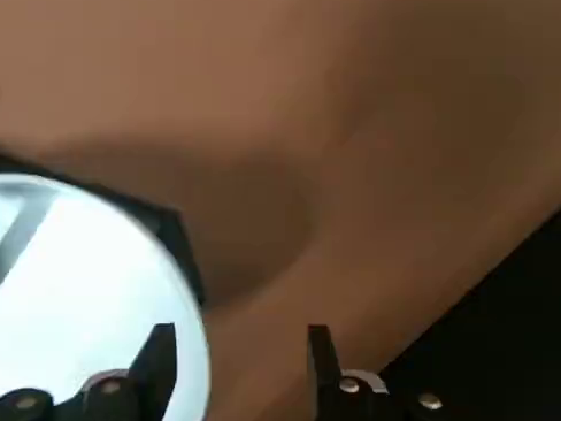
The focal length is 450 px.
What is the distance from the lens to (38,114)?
23.2 cm

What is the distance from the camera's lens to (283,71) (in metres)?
0.274

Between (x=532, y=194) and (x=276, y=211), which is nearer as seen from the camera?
(x=276, y=211)

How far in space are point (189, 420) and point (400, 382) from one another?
0.417 m

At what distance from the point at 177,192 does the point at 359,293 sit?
248 mm

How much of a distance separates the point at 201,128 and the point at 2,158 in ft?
0.369

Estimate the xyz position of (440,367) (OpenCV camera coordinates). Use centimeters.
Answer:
(19.4, 19.0, 55.4)

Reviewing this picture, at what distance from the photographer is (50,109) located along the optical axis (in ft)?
0.764

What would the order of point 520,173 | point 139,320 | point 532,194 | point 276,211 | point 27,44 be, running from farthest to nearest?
point 532,194 > point 520,173 > point 276,211 > point 139,320 > point 27,44

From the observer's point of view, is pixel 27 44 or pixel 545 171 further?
pixel 545 171

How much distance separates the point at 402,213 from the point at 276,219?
13.1 cm

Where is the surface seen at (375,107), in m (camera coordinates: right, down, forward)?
(0.069, -0.075, 0.321)

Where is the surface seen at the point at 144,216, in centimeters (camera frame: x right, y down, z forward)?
(-8.9, 0.4, 28.8)

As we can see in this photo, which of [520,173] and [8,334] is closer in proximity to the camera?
[8,334]

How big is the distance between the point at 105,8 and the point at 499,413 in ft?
1.758

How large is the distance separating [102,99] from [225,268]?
0.175 metres

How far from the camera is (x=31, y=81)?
8.66 inches

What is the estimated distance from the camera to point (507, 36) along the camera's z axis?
32.9cm

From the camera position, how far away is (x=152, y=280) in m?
0.239

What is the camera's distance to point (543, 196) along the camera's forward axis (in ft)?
1.624

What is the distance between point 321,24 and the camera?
0.264 m

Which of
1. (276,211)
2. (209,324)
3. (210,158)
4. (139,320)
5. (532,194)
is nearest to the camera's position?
(139,320)

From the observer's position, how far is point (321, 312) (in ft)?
1.522
